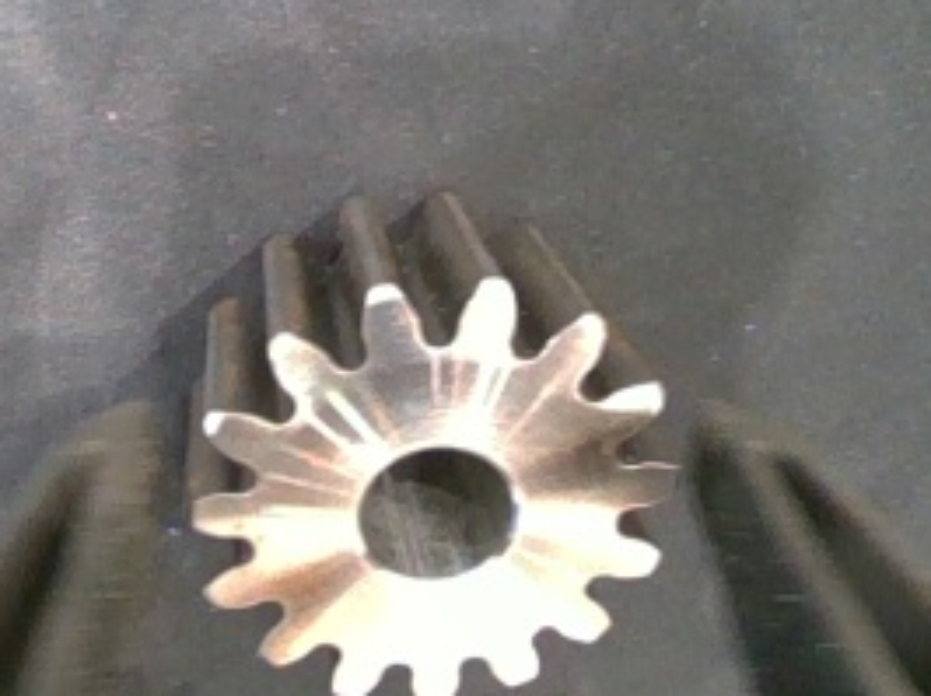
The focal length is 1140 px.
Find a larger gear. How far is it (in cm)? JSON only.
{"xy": [467, 407], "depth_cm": 10.3}
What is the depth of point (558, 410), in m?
0.104
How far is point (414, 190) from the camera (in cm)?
13.0
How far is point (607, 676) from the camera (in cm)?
17.0
